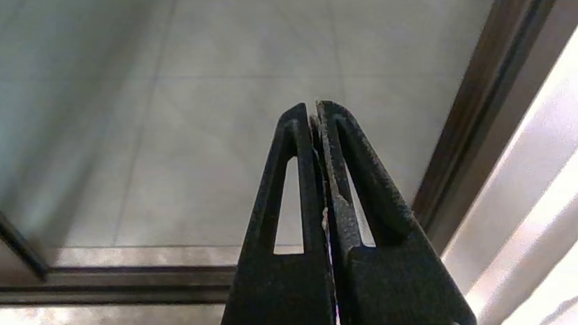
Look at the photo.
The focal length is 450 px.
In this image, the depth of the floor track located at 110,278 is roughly 99.9 cm.
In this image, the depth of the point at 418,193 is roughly 80.2 cm.
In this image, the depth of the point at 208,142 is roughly 123.3 cm.
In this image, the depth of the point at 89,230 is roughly 107.7 cm.
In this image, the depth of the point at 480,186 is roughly 61.3 cm.
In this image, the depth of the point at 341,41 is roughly 148.4 cm.
